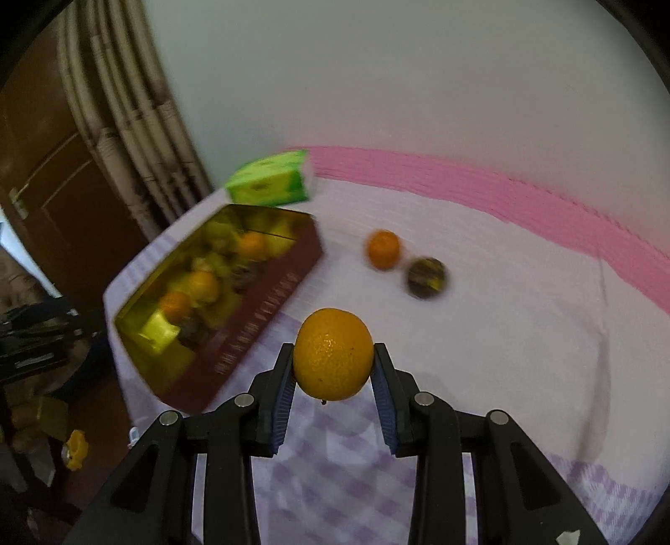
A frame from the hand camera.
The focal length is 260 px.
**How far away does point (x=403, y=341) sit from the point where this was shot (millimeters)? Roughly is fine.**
206 mm

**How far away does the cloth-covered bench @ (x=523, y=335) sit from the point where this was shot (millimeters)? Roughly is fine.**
179 mm

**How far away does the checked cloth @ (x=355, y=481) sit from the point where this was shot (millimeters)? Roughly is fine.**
139 mm

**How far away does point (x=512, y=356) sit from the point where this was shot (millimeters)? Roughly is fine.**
171 mm

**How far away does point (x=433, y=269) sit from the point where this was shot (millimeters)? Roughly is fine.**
223 mm

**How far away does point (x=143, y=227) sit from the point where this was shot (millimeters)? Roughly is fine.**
916 mm

